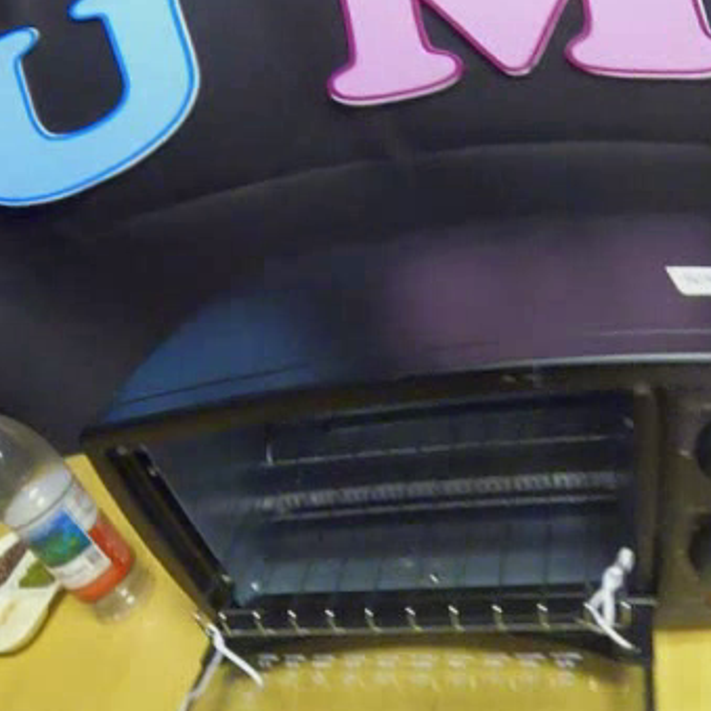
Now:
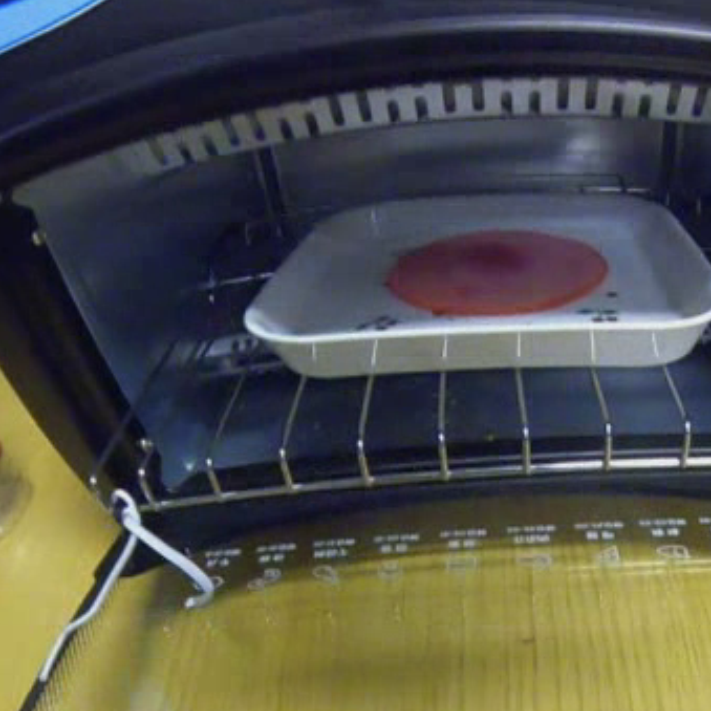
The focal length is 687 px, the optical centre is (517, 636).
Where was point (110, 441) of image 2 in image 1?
[209, 585]
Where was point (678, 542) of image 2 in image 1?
[539, 665]
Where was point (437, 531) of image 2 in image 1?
[397, 636]
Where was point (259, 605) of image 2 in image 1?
[292, 673]
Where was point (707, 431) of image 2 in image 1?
[544, 583]
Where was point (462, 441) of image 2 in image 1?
[401, 589]
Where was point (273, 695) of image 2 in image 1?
out of view
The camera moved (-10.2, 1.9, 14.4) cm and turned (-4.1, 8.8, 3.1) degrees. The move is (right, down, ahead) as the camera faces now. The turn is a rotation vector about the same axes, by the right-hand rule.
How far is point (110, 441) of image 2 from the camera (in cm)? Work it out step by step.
Same point in image 1: (209, 585)
Lens distortion: too large to triangulate
Depth ≈ 17.6 cm
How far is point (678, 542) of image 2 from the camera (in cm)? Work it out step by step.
Same point in image 1: (539, 665)
Lens distortion: too large to triangulate
Depth ≈ 22.8 cm
